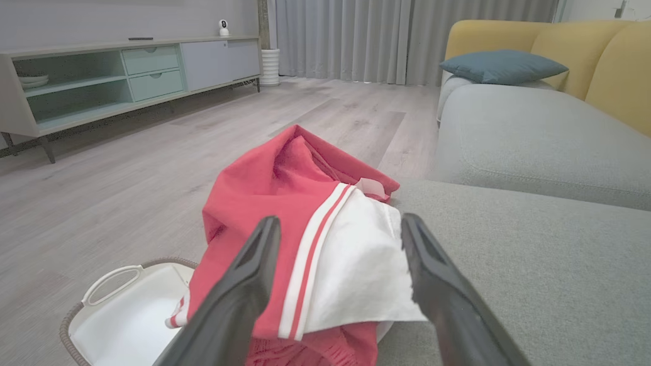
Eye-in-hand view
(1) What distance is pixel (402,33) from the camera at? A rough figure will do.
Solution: Roughly 3.48m from the viewpoint.
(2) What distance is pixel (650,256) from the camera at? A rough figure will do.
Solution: Roughly 0.30m from the viewpoint.
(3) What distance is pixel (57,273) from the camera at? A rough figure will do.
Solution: Roughly 0.82m from the viewpoint.
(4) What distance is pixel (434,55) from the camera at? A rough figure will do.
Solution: Roughly 3.48m from the viewpoint.
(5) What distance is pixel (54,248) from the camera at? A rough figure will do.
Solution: Roughly 0.92m from the viewpoint.
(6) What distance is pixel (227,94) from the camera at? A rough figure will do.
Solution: Roughly 3.05m from the viewpoint.
